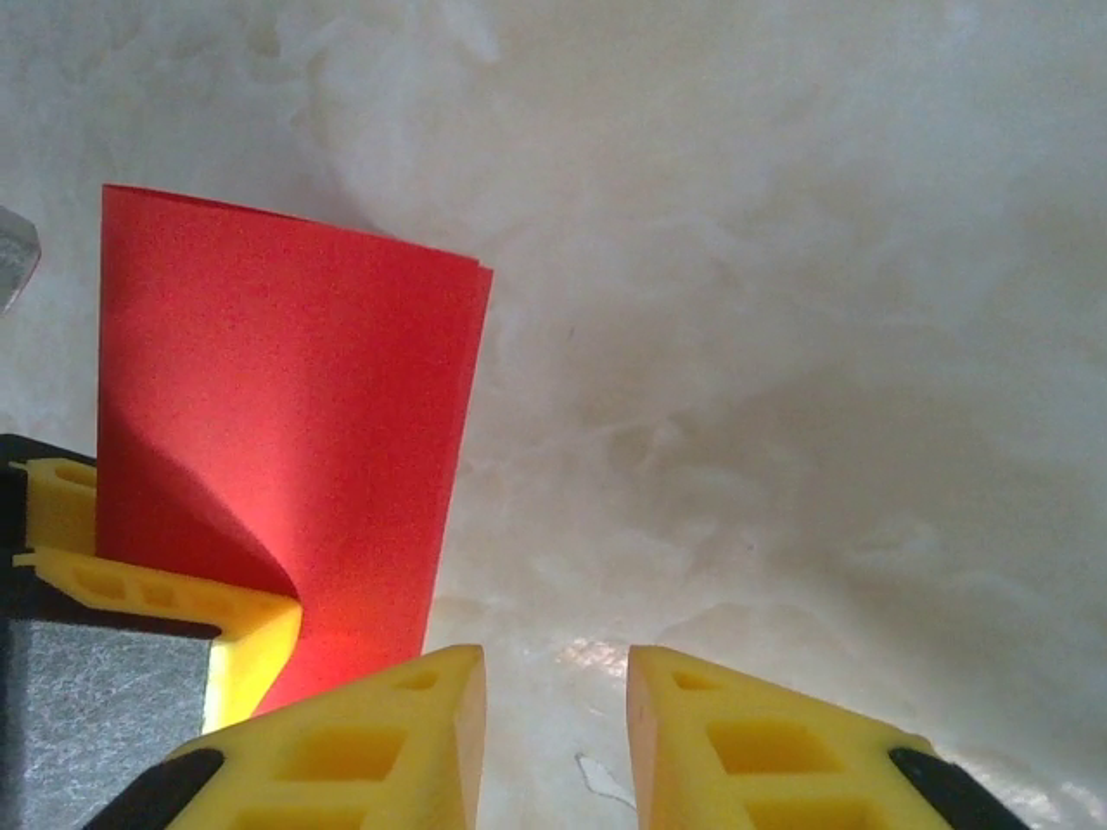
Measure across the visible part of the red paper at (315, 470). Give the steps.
True size ≈ 7.1 cm
Edges: (99, 430), (449, 495)
Size in the image = sqrt((449 - 99)^2 + (495 - 430)^2) = 356 px
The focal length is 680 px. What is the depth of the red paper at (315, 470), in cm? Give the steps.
Depth = focal length * true size / size in the image = 680 * 7.1 / 356 = 13.6 cm
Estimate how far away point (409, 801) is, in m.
0.06
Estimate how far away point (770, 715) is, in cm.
7.0
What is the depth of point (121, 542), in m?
0.14
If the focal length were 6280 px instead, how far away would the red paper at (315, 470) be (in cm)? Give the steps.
Depth = focal length * true size / size in the image = 6280 * 7.1 / 356 = 125.2 cm
